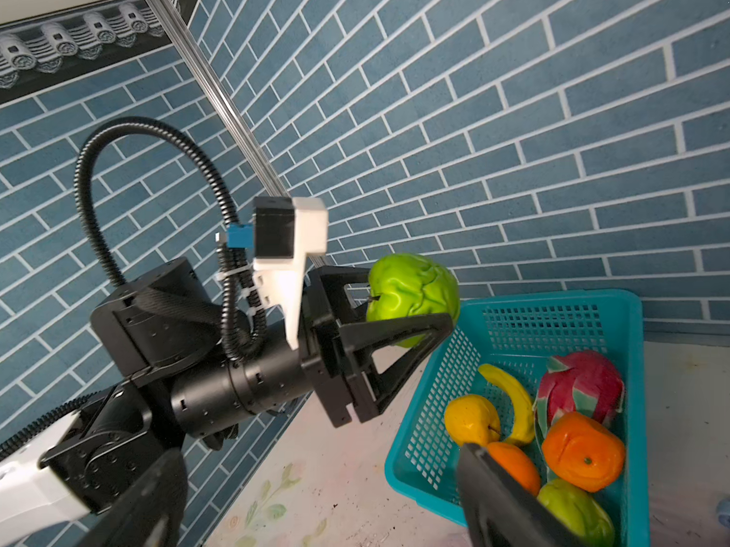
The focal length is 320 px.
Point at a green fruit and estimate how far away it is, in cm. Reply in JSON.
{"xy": [414, 288], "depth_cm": 22.0}
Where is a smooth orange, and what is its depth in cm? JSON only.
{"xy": [507, 454], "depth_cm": 42.8}
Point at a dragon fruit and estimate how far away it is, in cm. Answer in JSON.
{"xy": [581, 386], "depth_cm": 40.9}
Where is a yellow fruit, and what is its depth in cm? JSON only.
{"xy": [471, 418], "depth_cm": 47.5}
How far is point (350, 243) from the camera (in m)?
0.860
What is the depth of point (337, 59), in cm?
57.0
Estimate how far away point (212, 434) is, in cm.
22.6
